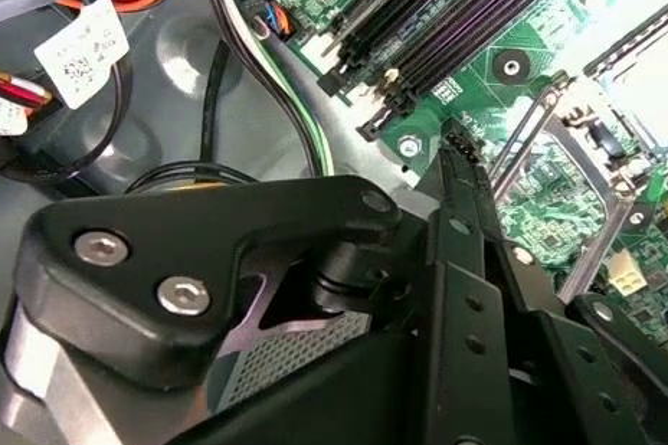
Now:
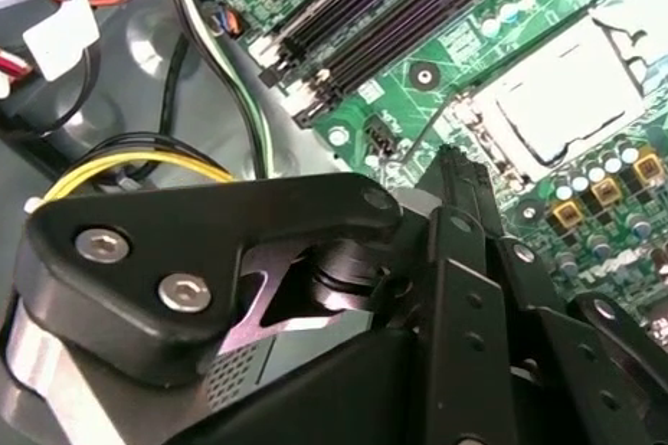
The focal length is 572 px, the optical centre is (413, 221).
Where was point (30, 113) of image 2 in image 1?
[55, 149]
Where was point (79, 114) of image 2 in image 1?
[112, 145]
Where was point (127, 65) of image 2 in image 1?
[160, 83]
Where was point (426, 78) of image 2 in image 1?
[514, 69]
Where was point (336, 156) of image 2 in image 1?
[405, 168]
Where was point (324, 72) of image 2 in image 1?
[393, 72]
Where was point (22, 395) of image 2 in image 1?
on the gripper
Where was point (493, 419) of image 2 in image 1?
on the gripper
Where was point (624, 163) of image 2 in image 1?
out of view
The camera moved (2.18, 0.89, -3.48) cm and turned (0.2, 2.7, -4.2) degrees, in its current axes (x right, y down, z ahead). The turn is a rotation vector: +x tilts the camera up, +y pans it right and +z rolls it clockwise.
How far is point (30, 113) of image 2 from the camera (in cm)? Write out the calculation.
Match in image 1: (55, 149)
Lens distortion: small
With the camera's turn undone = (55, 149) rotated by (-0.2, -2.7, 4.2) degrees = (23, 121)
Shift in y = 121 − 113 = 8 px, too small to triangulate
Depth by eye ≈ 24.5 cm
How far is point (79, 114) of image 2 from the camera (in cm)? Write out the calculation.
Match in image 1: (112, 145)
Lens distortion: small
With the camera's turn undone = (112, 145) rotated by (-0.2, -2.7, 4.2) degrees = (83, 122)
Shift in y = 122 − 114 = 8 px, too small to triangulate
Depth by eye ≈ 24.7 cm
